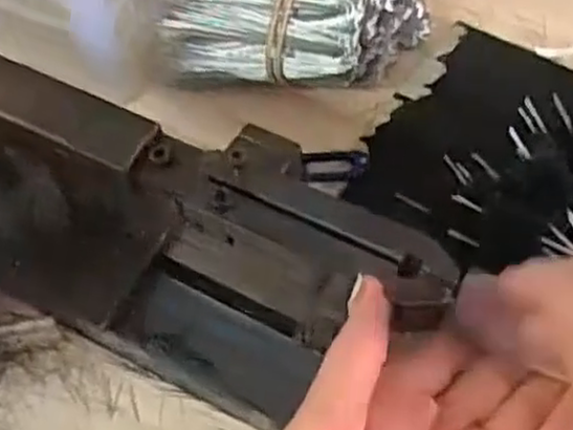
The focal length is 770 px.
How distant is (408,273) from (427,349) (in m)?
0.030

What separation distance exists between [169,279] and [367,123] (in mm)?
193

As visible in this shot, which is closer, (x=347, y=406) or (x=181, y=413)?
(x=347, y=406)

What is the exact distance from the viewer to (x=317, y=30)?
1.654 ft

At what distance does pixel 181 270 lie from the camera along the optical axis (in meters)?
0.436

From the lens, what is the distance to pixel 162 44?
0.544m

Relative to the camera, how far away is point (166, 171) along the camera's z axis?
33.1 cm

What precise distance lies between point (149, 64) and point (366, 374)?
0.351m

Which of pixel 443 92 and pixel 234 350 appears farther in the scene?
pixel 443 92

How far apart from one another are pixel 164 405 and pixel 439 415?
0.205m

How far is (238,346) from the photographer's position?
0.415 meters

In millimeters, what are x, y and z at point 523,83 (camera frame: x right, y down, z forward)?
(164, -91, 523)

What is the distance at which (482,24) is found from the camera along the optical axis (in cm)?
58.1

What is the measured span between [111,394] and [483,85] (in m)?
0.317

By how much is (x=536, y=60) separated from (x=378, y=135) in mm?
131

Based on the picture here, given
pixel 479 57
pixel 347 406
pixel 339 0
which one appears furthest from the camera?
pixel 479 57

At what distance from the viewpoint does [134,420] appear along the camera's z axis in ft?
1.442

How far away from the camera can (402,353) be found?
11.58 inches

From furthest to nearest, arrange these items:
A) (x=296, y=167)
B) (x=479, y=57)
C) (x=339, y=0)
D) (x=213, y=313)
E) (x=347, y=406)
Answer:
(x=479, y=57) → (x=339, y=0) → (x=213, y=313) → (x=296, y=167) → (x=347, y=406)

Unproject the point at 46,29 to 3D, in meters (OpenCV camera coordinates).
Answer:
(-0.163, -0.126, 0.523)

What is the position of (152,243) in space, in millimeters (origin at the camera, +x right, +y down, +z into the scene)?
(-75, 16, 435)

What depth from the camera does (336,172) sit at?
19.78 inches

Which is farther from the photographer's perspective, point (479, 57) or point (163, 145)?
point (479, 57)
